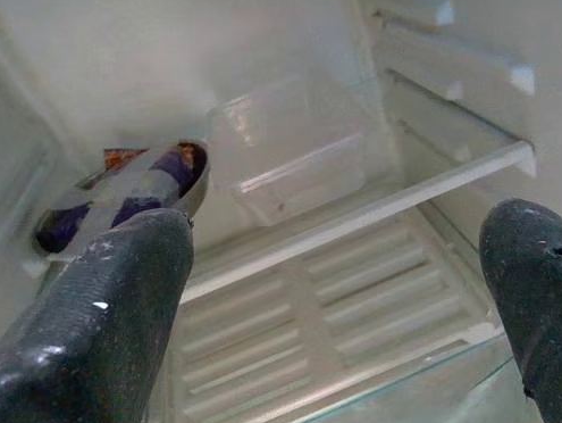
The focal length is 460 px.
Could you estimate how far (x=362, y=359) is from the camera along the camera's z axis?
405 mm

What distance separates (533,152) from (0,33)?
456 mm

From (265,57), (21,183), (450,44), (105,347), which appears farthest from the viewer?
(265,57)

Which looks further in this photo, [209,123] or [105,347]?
[209,123]

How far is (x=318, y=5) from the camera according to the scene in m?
0.459

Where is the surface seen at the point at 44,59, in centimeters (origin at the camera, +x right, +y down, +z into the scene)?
(-22.2, -14.3, 44.4)

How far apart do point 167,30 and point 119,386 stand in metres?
0.436

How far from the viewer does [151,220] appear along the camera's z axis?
0.091 meters

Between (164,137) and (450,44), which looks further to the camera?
(164,137)

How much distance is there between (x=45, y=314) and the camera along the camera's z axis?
6.4 centimetres

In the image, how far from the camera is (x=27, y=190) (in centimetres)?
40.5

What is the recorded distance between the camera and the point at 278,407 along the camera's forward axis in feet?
1.310

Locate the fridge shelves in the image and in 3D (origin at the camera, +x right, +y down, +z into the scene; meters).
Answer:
(316,278), at (0.037, 0.070, 0.489)

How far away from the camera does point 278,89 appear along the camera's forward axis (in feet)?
1.511

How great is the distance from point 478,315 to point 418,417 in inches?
5.65

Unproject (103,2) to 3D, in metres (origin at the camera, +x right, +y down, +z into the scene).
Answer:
(-0.161, -0.190, 0.427)

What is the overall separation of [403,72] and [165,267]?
1.325ft

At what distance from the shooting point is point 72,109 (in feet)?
1.536
